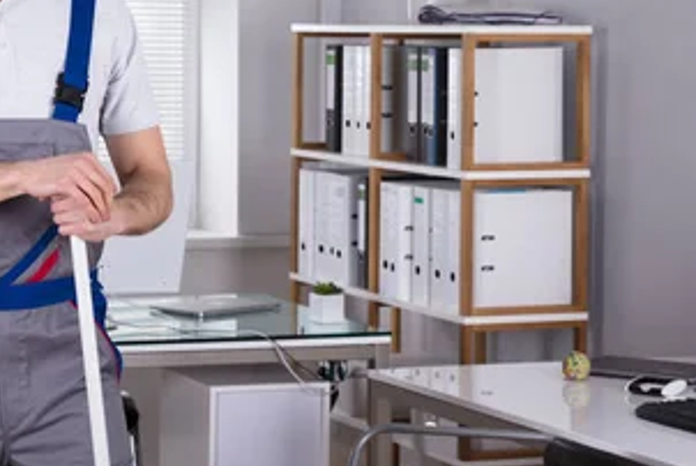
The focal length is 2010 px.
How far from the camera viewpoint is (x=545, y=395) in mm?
4021

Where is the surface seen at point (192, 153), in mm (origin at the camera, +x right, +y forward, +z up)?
(-544, 7017, 278)

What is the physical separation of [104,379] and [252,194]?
152 inches

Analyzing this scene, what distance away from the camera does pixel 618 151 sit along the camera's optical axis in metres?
5.09

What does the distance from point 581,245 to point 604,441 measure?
5.30ft

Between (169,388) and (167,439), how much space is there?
5.2 inches

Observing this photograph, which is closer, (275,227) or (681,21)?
(681,21)

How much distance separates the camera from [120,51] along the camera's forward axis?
2.90 m

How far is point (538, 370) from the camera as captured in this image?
4354 mm

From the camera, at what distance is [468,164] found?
5.00 m

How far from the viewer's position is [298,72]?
5.84 metres

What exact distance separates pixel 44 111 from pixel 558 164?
2.47m

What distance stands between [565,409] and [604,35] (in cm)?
156

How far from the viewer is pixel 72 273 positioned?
2.82 meters

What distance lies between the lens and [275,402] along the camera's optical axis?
4777mm

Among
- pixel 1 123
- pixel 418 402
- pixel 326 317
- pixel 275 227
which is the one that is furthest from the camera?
pixel 275 227

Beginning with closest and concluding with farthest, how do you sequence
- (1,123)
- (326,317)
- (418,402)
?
(1,123) → (418,402) → (326,317)

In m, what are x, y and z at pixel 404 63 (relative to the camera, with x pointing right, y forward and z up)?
(0.15, 5.36, 0.45)

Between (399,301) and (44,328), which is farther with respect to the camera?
(399,301)

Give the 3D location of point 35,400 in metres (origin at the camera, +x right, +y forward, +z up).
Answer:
(-0.44, 2.79, -0.23)

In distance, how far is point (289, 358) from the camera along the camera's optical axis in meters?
4.75

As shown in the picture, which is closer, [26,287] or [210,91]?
[26,287]

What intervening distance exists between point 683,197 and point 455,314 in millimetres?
643
